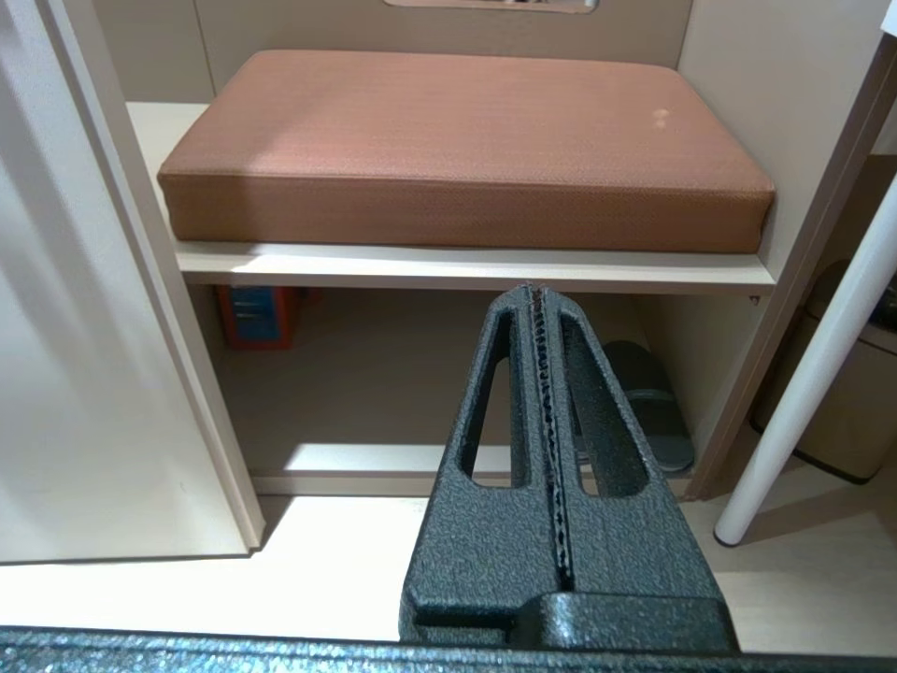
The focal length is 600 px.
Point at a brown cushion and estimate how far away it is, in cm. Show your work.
Location: (353, 146)
Endpoints: (178, 143), (749, 157)
Apparent span = √((749 - 178)² + (157 - 143)²) = 571 px
Real span ≈ 68.2 cm
Depth = focal length × real span / apparent span = 600 × 68.2 / 571 = 71.7 cm
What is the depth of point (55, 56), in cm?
43.4
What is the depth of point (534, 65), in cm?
97.1
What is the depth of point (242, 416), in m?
0.99
